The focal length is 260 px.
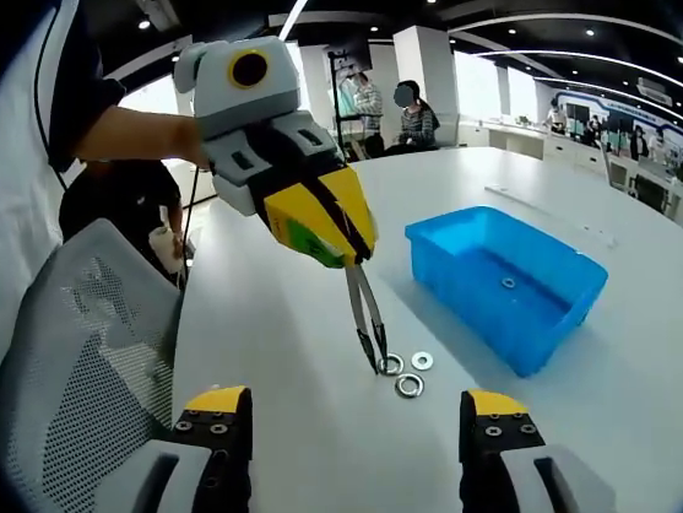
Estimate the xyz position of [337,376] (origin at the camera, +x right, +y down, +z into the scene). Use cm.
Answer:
(-0.4, 8.5, 17.1)

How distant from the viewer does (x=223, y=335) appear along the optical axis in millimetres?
223

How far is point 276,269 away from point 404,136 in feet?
7.507

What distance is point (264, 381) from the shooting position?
0.174 meters

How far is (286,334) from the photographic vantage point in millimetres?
215

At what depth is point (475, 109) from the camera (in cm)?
381.2

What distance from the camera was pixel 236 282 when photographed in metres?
0.300

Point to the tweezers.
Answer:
(358,297)

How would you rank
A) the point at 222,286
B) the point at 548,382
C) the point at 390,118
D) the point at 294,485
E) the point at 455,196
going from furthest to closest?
the point at 390,118 > the point at 455,196 > the point at 222,286 > the point at 548,382 > the point at 294,485

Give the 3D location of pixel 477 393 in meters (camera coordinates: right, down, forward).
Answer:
(0.080, 0.080, 0.122)

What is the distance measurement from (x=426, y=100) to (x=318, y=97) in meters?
1.661

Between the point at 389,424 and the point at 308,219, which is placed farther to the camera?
the point at 389,424

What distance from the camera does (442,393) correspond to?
144 mm

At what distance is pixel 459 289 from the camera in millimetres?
189

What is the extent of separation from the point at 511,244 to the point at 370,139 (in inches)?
94.29

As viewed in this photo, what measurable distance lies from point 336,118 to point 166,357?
1.925m

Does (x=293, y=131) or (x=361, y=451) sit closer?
(x=361, y=451)

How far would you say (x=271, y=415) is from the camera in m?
0.148
